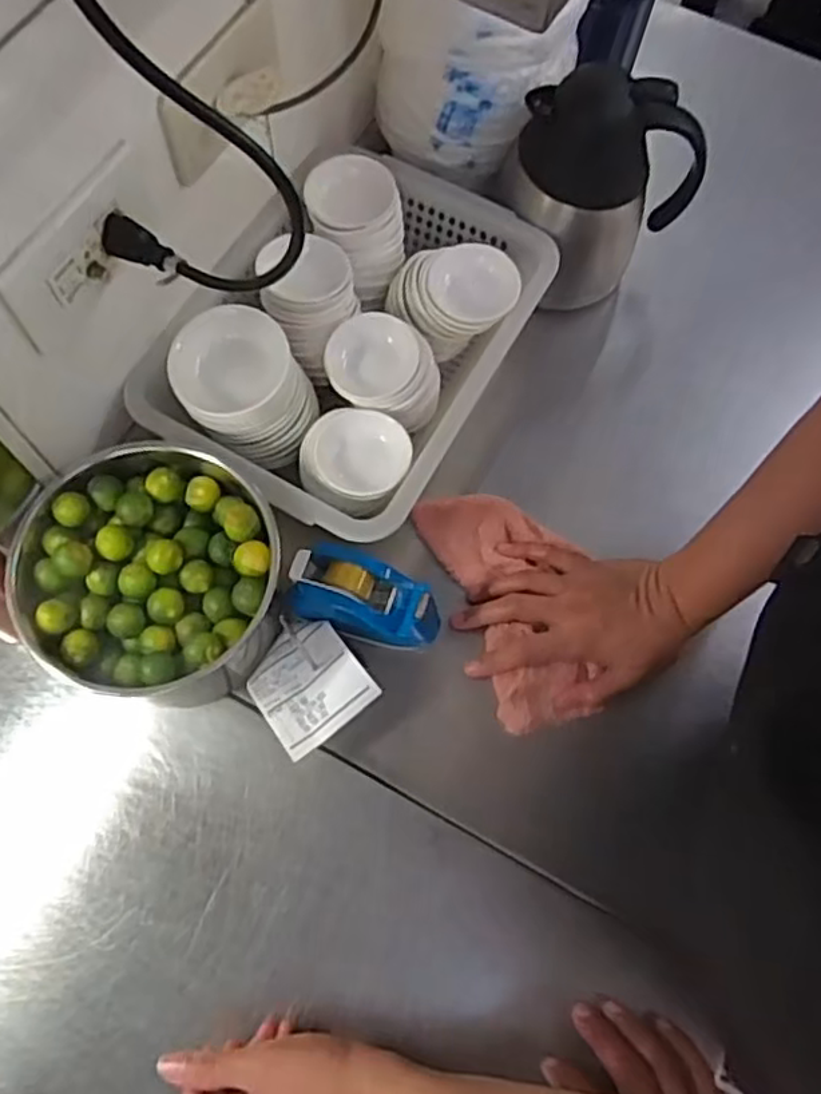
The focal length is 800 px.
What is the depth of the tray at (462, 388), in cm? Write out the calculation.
Opposite edges: (465, 189), (271, 504)
Physical size ≈ 30.4 cm
Size in the image = √((465 - 271)² + (504 - 189)²) = 370 px
Distance = focal length × physical size / size in the image = 800 × 30.4 / 370 = 65.7 cm
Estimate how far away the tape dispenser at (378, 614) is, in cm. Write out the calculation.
Opposite edges: (289, 570), (440, 623)
Physical size ≈ 12.3 cm
Size in the image = √((440 - 289)² + (623 - 570)²) = 160 px
Distance = focal length × physical size / size in the image = 800 × 12.3 / 160 = 61.5 cm
